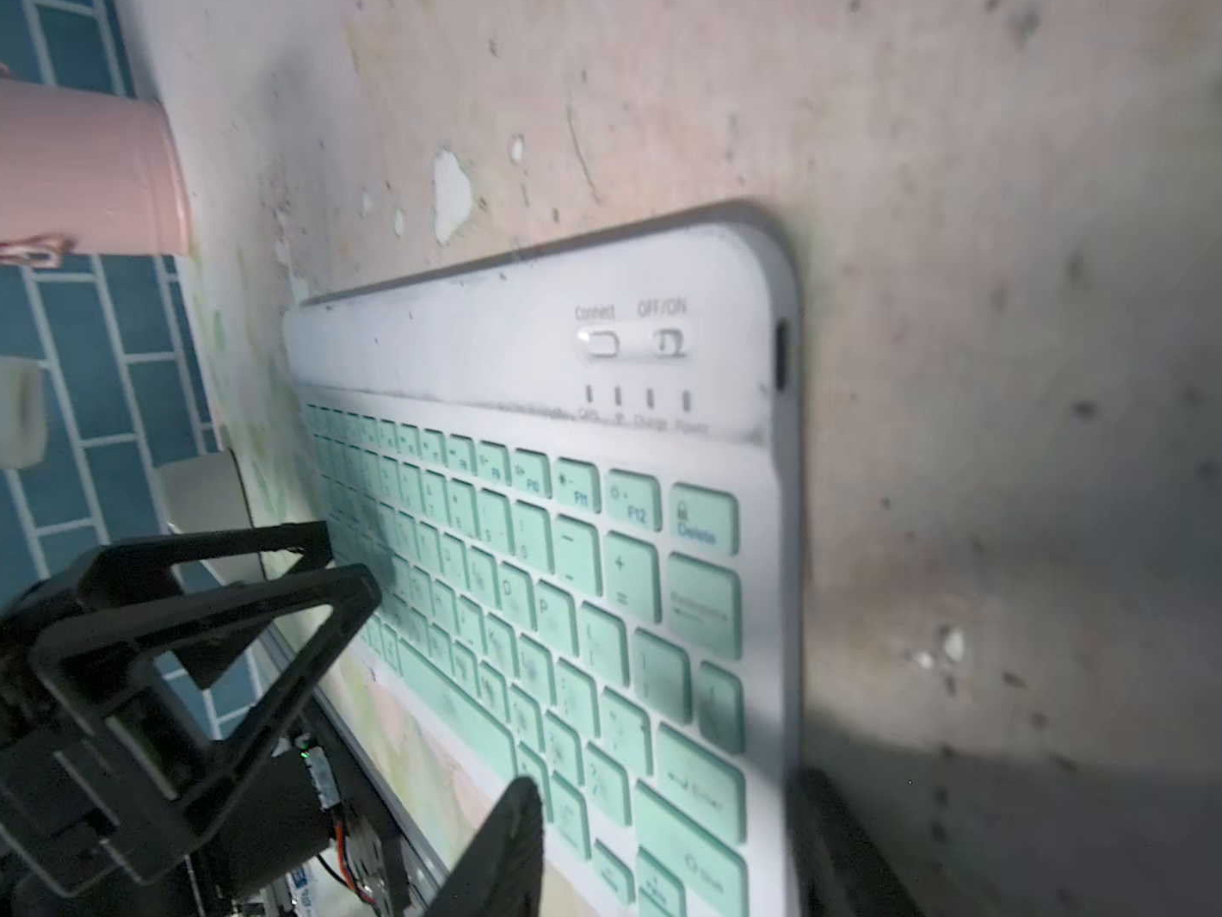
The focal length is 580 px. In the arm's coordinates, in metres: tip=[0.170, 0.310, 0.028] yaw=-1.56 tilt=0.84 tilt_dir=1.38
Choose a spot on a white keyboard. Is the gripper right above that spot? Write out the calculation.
White keyboard: at (553, 407)
Where the gripper would land: (698, 763)
Gap right in the image ≈ -0.040 m
Gap up in the image ≈ 0.052 m
Image right, in the arm's axes = (cos(yaw), sin(yaw)) = (cos(-1.56), sin(-1.56)) = (0.011, -1.000)
Image up, in the arm's axes = (-sin(yaw), cos(yaw)) = (1.000, 0.011)
Move = gap right × image right + gap up × image up = -0.040 × (0.011, -1.000) + 0.052 × (1.000, 0.011) = (0.052, 0.041) m
Target = tip + move = (0.170, 0.310) + (0.052, 0.041) = (0.222, 0.351) m
Distance to move = √(0.052² + 0.041²) = 0.066 m
Lined up (within 0.02 m)? 0.066 ≥ 0.02, so no
